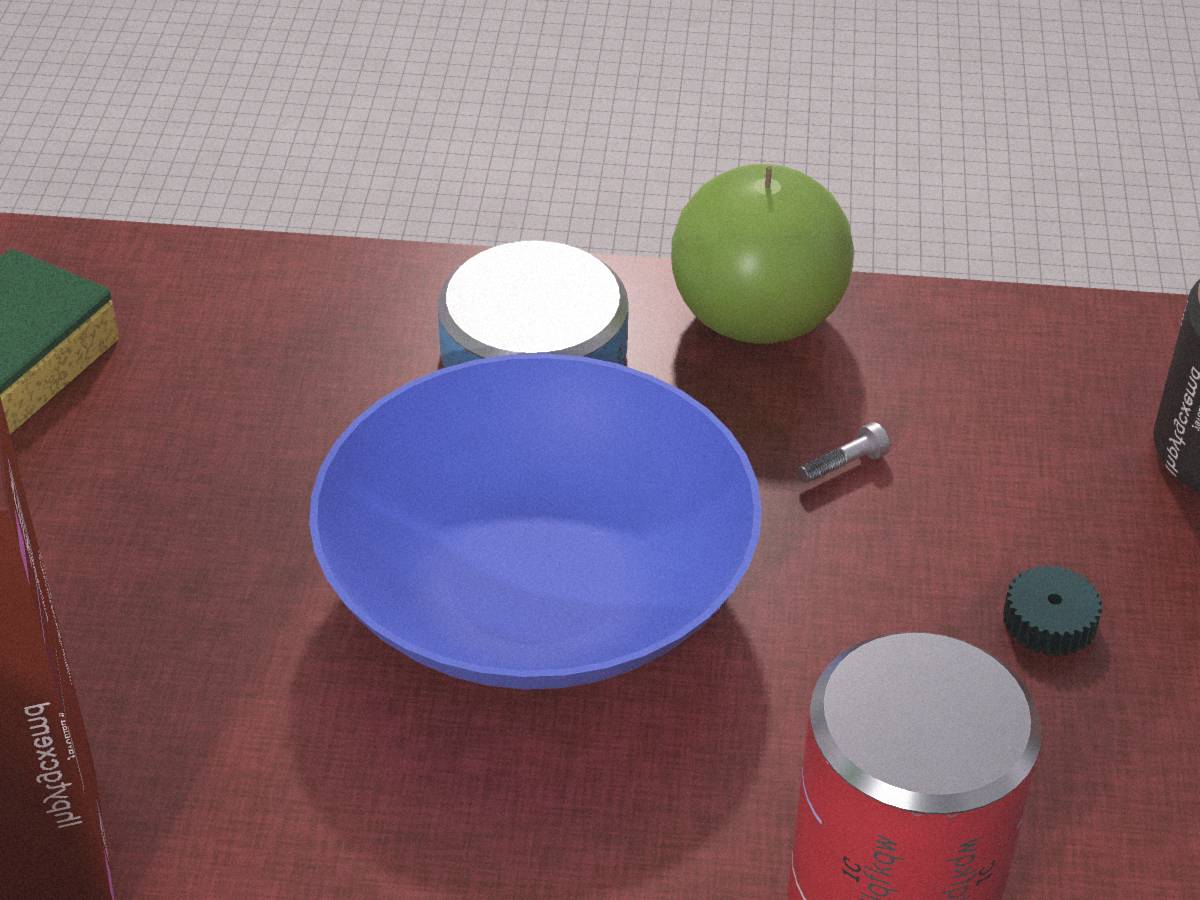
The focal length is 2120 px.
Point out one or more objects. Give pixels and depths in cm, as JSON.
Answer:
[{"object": "can", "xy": [913, 773], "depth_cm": 65.9}, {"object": "bolt", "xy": [865, 444], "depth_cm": 90.8}]

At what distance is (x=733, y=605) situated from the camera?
85.6 cm

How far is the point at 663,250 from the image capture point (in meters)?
2.419

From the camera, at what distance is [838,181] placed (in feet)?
8.255

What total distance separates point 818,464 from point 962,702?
9.20 inches

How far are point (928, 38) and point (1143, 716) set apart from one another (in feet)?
6.679

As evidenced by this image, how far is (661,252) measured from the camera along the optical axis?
7.928ft

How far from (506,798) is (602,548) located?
0.129 m

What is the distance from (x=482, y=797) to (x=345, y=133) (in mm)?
1882

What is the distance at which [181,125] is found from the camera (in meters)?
2.586

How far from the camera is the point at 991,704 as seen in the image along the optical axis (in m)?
0.679

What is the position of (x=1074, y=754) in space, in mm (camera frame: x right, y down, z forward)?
(180, 116, 803)

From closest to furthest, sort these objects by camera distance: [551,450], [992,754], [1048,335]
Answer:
[992,754] < [551,450] < [1048,335]

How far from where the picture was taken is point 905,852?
0.669 meters

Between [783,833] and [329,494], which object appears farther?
[329,494]

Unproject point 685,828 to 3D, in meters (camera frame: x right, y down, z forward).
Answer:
(0.031, 0.139, 0.777)

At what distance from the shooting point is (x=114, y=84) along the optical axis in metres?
2.647

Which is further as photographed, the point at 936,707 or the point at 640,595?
the point at 640,595
